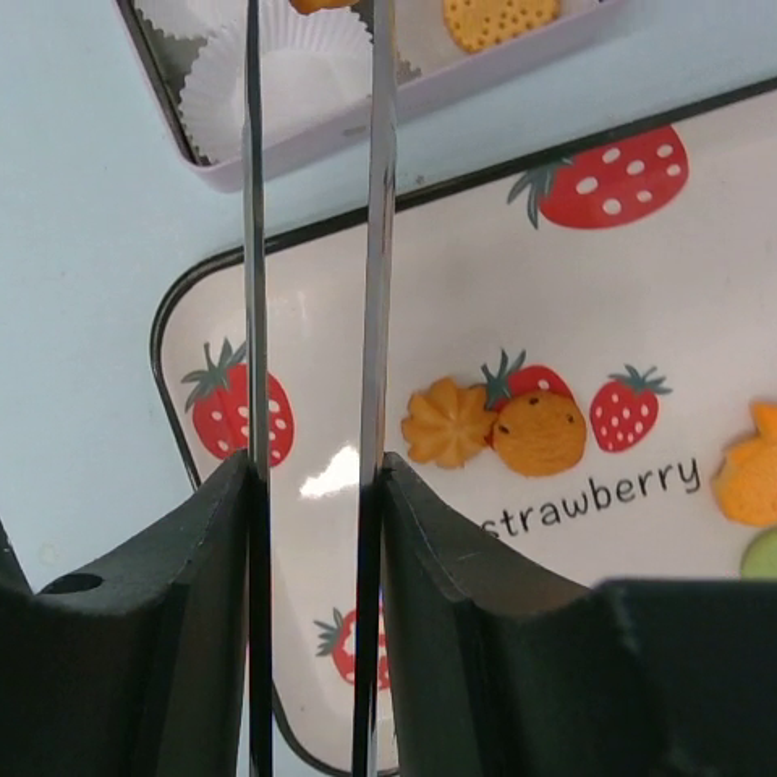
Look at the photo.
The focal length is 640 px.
will need to grip the orange cookie at (x=449, y=421), how wide is it
Give it in cm.

3.7 centimeters.

Tell me how far into the scene the tray at (x=704, y=284) sits, measured from the camera. Give it in cm.

28.7 centimeters.

Say the depth of the orange cookie at (x=449, y=421). Give it in cm.

29.1 centimeters.

